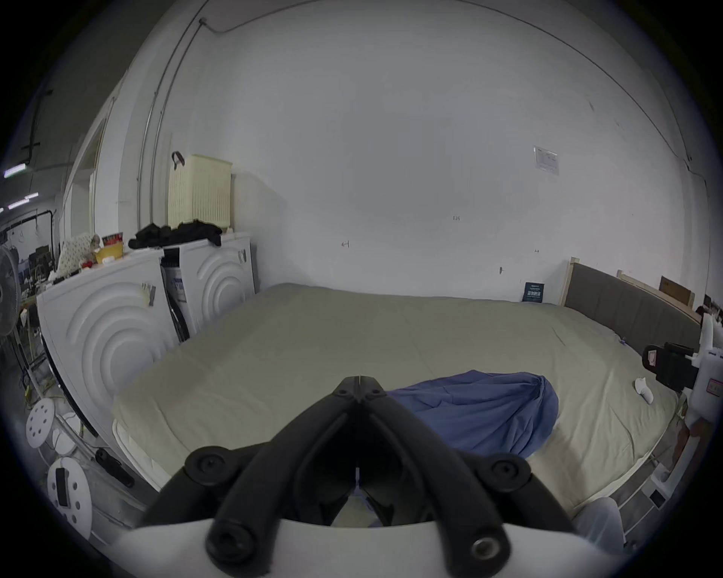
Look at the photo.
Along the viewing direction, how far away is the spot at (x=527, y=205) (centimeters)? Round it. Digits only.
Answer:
100
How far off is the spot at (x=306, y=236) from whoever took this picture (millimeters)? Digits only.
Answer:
1254
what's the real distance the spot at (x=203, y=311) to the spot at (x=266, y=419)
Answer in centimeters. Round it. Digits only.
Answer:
71
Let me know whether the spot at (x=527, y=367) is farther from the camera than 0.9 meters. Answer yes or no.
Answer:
no
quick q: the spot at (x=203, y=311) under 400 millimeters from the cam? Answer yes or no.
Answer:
no
